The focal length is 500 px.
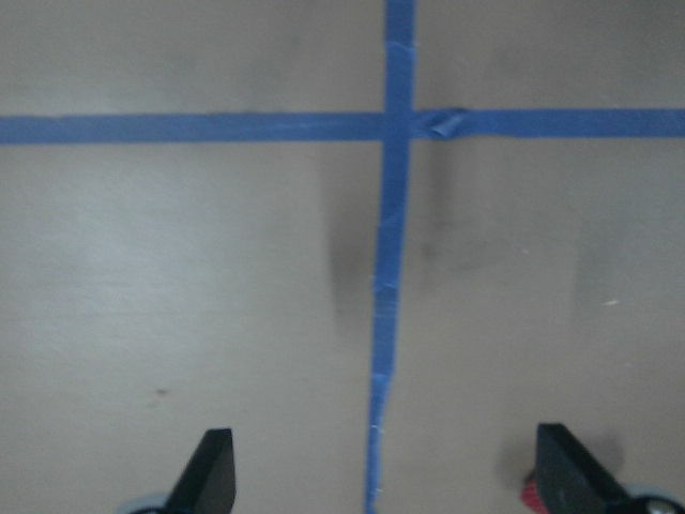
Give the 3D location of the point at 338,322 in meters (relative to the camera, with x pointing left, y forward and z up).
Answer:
(0.002, 0.199, -0.026)

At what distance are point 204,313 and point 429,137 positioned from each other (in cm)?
10.9

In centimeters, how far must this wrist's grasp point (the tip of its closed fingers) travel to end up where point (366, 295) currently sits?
5.6

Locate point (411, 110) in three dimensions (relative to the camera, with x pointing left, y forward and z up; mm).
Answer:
(-23, 172, 51)

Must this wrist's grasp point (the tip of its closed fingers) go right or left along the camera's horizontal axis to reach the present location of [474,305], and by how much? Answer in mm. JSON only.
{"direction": "right", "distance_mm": 40}

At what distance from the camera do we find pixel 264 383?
0.21m

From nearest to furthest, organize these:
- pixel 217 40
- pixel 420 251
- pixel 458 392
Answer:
pixel 217 40, pixel 420 251, pixel 458 392

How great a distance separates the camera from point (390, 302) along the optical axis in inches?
7.74

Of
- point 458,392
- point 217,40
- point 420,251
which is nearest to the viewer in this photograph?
point 217,40

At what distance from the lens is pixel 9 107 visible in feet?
0.56

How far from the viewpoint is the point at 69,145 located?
0.574 ft

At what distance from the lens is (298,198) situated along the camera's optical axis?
0.598ft

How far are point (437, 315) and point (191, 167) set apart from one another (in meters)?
0.11

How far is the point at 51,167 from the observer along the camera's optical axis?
0.18m

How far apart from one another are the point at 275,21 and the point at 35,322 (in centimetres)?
14.8

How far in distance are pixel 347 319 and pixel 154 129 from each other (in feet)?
0.33

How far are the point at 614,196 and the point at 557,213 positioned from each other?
22 millimetres

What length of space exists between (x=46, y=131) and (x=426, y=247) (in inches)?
5.60

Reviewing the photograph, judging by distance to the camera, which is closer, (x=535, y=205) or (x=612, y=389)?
(x=535, y=205)

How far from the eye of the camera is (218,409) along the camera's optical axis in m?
0.21

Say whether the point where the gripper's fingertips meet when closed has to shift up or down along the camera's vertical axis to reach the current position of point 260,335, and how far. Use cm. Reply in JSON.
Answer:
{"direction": "up", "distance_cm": 2.7}

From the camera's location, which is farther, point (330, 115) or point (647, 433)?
point (647, 433)

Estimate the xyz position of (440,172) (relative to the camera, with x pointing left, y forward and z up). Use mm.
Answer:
(-35, 180, 31)

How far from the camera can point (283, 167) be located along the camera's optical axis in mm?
178

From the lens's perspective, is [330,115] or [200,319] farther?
[200,319]

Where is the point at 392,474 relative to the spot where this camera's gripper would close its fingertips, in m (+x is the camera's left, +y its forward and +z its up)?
(-0.010, 0.064, -0.040)

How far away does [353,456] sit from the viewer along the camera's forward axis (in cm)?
22.1
